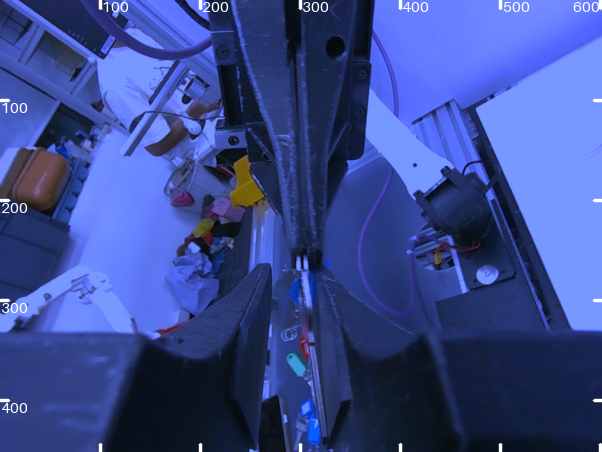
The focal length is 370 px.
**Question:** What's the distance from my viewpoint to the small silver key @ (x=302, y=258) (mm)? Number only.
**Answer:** 132

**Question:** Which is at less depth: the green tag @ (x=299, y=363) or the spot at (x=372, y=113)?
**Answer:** spot at (x=372, y=113)

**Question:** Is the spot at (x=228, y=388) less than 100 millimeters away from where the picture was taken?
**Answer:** yes

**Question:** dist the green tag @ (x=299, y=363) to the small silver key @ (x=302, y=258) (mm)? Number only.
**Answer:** 629

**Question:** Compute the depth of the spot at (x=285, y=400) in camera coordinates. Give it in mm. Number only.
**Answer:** 696

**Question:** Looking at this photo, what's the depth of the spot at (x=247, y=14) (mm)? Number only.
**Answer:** 137

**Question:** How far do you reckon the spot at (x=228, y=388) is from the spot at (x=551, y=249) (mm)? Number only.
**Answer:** 571

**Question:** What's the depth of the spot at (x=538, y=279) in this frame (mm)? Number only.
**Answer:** 504

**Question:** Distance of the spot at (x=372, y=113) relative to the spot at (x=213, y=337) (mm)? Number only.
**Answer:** 491

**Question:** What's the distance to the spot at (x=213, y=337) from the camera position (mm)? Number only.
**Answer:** 76

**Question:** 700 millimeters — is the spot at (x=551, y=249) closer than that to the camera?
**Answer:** yes

